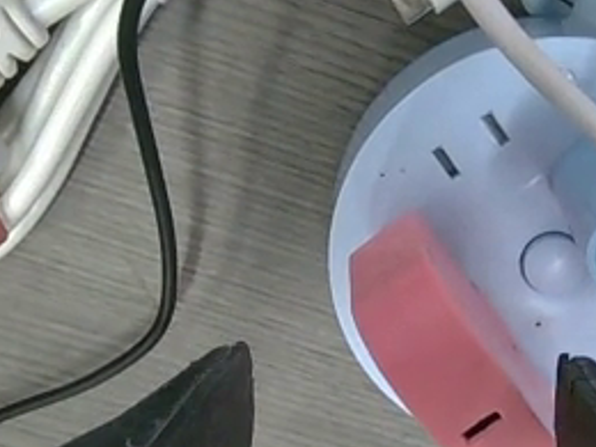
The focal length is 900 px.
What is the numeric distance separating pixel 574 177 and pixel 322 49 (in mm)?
74

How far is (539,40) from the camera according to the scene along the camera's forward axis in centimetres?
17.8

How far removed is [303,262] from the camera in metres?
0.231

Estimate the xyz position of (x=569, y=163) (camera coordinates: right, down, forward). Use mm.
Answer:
(55, -12, 178)

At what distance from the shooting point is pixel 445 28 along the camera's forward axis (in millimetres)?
215

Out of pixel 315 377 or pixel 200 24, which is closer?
pixel 200 24

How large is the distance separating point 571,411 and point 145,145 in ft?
0.409

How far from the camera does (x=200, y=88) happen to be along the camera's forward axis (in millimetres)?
221

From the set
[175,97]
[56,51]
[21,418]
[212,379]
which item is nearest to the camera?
[212,379]

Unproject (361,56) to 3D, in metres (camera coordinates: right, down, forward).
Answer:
(0.016, -0.040, 0.218)

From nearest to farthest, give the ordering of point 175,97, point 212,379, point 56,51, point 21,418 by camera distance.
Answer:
point 212,379
point 56,51
point 175,97
point 21,418

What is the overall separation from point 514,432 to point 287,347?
3.84 inches

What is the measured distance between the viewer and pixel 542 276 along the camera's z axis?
0.189m

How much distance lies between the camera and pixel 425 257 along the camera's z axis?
0.151 metres

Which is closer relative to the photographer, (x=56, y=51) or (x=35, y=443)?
(x=56, y=51)

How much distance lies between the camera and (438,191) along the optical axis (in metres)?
0.190

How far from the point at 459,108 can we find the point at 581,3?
3.5 centimetres

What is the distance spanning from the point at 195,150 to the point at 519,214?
0.269 ft

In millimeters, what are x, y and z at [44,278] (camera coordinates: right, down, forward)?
(-63, 14, 234)

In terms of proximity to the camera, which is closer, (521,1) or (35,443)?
(521,1)

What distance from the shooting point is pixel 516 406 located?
0.147m

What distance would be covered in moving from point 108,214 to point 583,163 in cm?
11.7

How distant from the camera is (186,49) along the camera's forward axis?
8.63 inches
